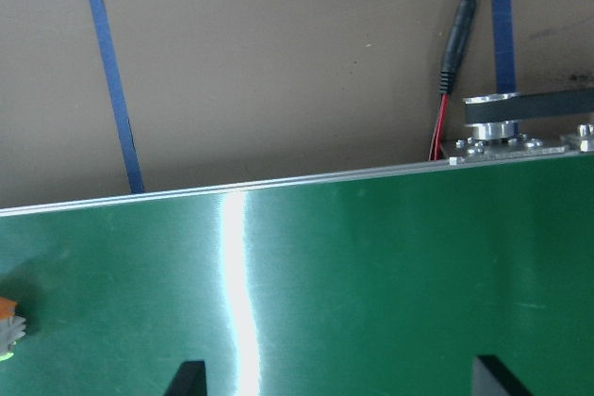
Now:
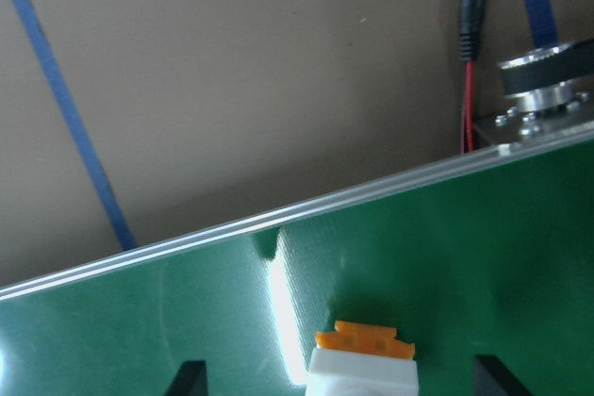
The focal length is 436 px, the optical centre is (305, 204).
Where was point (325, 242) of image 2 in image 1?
[308, 209]
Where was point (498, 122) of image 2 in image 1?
[457, 144]
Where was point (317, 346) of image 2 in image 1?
moved
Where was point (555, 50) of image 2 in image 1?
[505, 96]
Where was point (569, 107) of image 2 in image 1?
[509, 141]
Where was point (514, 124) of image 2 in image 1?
[467, 147]
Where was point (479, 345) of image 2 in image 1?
[411, 310]
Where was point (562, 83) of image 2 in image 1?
[507, 121]
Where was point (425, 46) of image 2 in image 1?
[414, 76]
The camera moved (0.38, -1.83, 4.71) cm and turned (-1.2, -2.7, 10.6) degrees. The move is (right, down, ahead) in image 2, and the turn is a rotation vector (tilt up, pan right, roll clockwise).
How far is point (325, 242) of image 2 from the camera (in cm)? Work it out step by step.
In image 1: (308, 209)
Lens distortion: small
Corrected for the turn = (308, 209) rotated by (1.2, 2.7, -10.6) degrees = (328, 197)
Parallax in y = 197 - 242 = -45 px
Pixels from centre = 197 - 204 = -7 px
Depth = (focal length * move down - pixels from centre * move ahead) / parallax = (436 * (-1.83) - (-7) * 4.71) / (-45) = (-797.88 - (-32.97)) / (-45) = -764.91 / (-45) = 17.0 cm
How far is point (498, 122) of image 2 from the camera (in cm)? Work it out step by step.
In image 1: (457, 144)
Lens distortion: small
Corrected for the turn = (457, 144) rotated by (1.2, 2.7, -10.6) degrees = (466, 104)
Parallax in x = 466 - 498 = -32 px
Pixels from centre = 466 - 305 = 161 px
Depth = (focal length * move right - pixels from centre * move ahead) / parallax = (436 * 0.38 - 161 * 4.71) / (-32) = (165.68 - 758.31) / (-32) = -592.63 / (-32) = 18.5 cm
